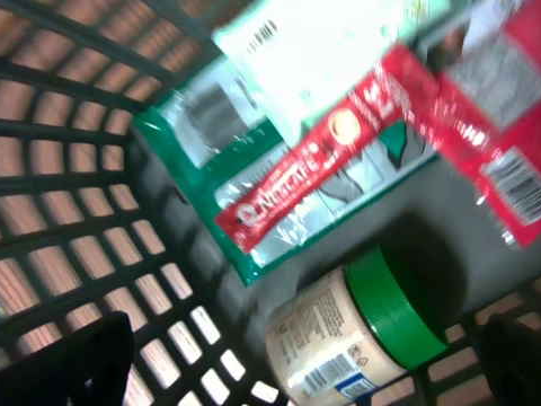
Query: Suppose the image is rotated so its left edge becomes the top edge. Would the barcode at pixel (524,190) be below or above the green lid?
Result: below
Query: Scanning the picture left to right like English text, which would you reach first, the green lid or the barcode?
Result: the green lid
